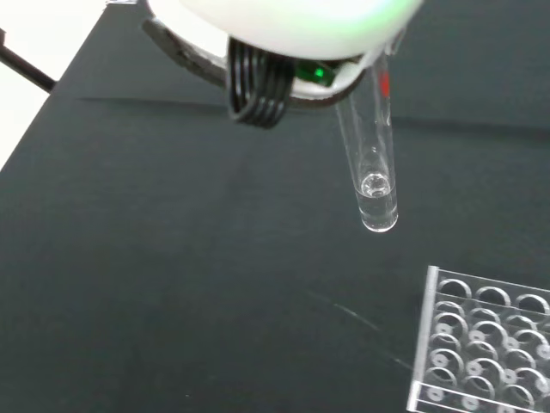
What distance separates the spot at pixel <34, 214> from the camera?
The camera is 53.9 centimetres from the spot at pixel <34, 214>.

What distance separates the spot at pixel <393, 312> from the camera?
The camera is 42.3 centimetres from the spot at pixel <393, 312>.

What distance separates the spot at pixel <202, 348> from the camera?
The camera is 43.1 centimetres from the spot at pixel <202, 348>.

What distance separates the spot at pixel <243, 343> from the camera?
The camera is 42.8 centimetres from the spot at pixel <243, 343>.

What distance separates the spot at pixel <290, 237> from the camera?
The camera is 47.6 centimetres from the spot at pixel <290, 237>.

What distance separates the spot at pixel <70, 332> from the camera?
The camera is 45.9 centimetres from the spot at pixel <70, 332>.

